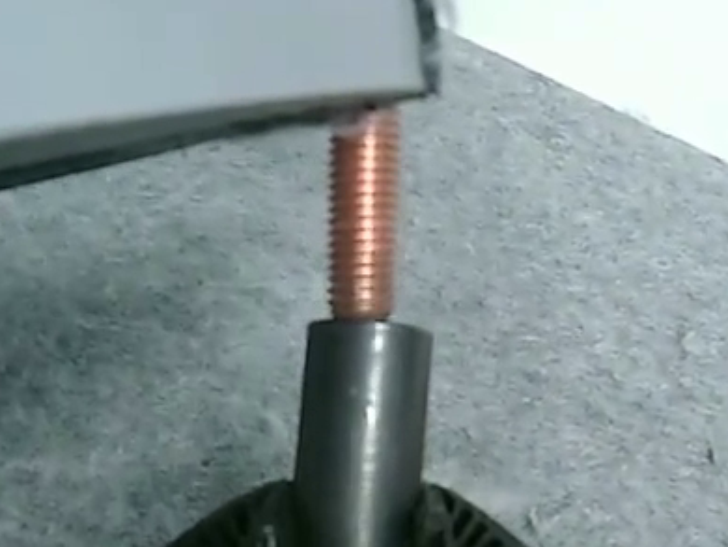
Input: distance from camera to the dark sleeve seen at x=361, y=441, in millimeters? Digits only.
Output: 117
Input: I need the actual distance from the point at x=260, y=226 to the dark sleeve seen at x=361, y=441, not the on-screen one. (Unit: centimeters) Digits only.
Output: 23.6
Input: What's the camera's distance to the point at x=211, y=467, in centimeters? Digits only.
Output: 24.2
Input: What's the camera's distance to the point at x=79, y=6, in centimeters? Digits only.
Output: 6.4
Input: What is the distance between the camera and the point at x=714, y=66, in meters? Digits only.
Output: 0.426
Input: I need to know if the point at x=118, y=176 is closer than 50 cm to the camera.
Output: Yep
